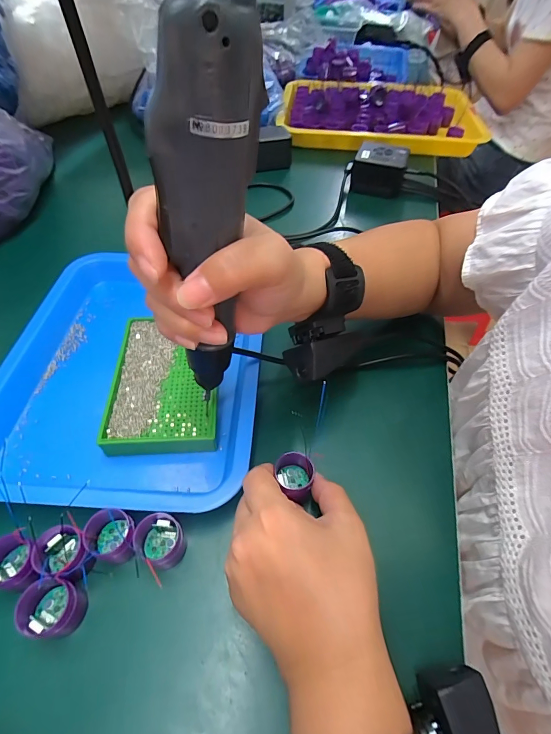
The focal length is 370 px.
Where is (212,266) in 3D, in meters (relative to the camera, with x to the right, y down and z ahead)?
(-0.029, -0.046, 0.170)

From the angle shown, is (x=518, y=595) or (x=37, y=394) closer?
(x=518, y=595)

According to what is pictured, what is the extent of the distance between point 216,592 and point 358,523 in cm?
10.7

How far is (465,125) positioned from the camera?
0.685m

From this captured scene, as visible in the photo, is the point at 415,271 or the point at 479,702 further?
the point at 415,271

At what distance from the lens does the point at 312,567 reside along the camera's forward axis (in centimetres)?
19.0

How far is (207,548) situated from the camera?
0.853 feet

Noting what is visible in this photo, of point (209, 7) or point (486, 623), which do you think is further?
point (486, 623)

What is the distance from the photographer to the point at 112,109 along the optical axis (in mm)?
820

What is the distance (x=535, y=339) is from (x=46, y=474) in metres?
0.366

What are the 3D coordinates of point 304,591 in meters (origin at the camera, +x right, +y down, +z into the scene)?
(0.015, 0.114, 0.186)

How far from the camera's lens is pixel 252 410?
0.310 metres

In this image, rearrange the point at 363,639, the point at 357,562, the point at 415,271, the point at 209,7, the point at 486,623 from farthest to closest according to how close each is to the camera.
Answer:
the point at 415,271 → the point at 486,623 → the point at 357,562 → the point at 363,639 → the point at 209,7

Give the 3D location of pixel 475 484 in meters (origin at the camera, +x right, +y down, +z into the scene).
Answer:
(0.150, 0.088, 0.275)

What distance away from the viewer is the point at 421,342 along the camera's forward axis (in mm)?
364

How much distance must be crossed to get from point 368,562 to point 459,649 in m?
0.092

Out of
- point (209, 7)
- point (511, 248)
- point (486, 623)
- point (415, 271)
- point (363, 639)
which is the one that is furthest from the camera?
point (415, 271)

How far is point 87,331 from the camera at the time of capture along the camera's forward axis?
1.254ft

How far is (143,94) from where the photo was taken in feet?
2.314

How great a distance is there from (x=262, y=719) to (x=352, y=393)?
0.230 m

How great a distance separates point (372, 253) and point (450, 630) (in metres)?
0.264

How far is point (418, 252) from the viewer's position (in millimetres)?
314

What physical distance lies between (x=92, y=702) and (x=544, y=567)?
26.6 cm
